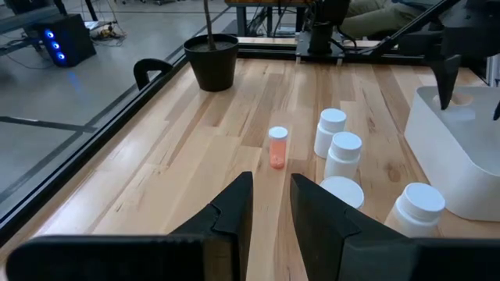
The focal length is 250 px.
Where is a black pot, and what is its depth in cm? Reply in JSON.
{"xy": [212, 62], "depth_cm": 52.1}
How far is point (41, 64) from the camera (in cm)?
305.3
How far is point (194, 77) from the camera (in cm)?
63.6
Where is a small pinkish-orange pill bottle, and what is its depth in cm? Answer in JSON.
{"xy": [278, 133], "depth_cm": 34.7}
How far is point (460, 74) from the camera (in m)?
0.598
